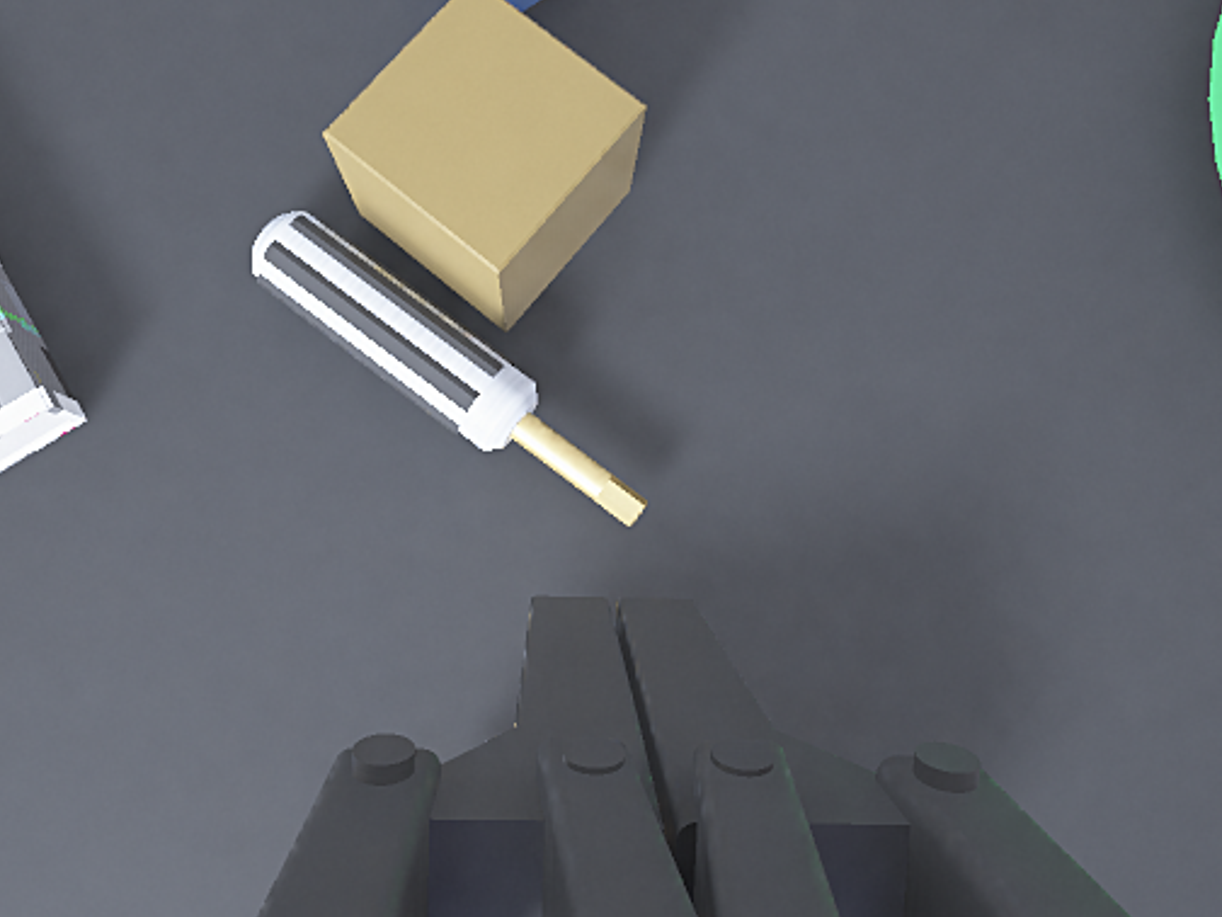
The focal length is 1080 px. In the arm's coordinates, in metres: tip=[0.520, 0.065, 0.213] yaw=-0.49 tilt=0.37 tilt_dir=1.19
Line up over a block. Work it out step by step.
Block: at (488, 151)
Going straight down, the gripper lands at: (576, 643)
Gap right in the image ≈ -0.021 m
Gap up in the image ≈ 0.099 m
Image right, in the arm's axes = (cos(yaw), sin(yaw)) = (cos(-0.49), sin(-0.49)) = (0.882, -0.471)
Image up, in the arm's axes = (-sin(yaw), cos(yaw)) = (0.471, 0.882)
Move = gap right · image right + gap up · image up = -0.021 · (0.882, -0.471) + 0.099 · (0.471, 0.882) = (0.028, 0.097) m
New position = tip + move = (0.520, 0.065) + (0.028, 0.097) = (0.548, 0.162) m
Length of the move = √(0.028² + 0.097²) = 0.101 m
Lined up already (within 0.02 m)? 0.101 ≥ 0.02, so no
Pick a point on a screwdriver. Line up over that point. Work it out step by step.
Screwdriver: at (420, 350)
Going straight down, the gripper lands at: (576, 643)
Gap right in the image ≈ -0.036 m
Gap up in the image ≈ 0.063 m
Image right, in the arm's axes = (cos(yaw), sin(yaw)) = (cos(-0.49), sin(-0.49)) = (0.882, -0.471)
Image up, in the arm's axes = (-sin(yaw), cos(yaw)) = (0.471, 0.882)
Move = gap right · image right + gap up · image up = -0.036 · (0.882, -0.471) + 0.063 · (0.471, 0.882) = (-0.002, 0.073) m
New position = tip + move = (0.520, 0.065) + (-0.002, 0.073) = (0.518, 0.138) m
Length of the move = √((-0.002)² + 0.073²) = 0.073 m
Lined up already (within 0.02 m)? 0.073 ≥ 0.02, so no
